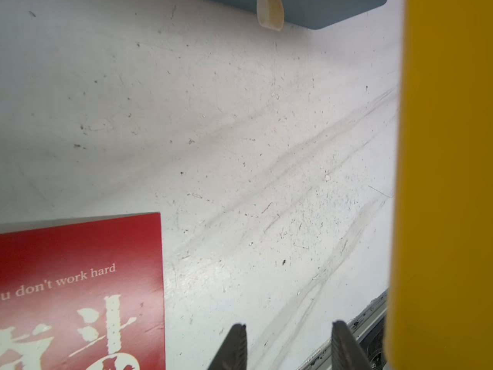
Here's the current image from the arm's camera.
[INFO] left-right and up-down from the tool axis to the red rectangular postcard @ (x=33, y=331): 12 centimeters to the left, then 2 centimeters down
